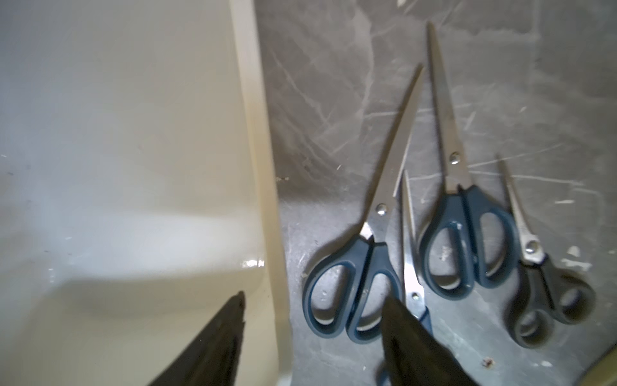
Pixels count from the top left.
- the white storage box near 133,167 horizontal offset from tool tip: 104 mm to the left
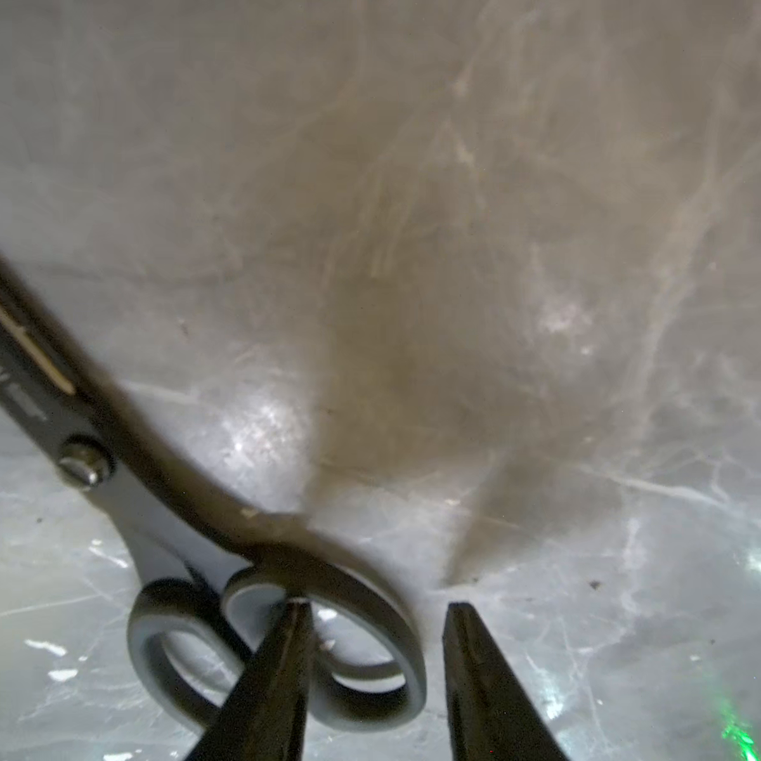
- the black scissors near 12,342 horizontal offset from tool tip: 61 mm to the left
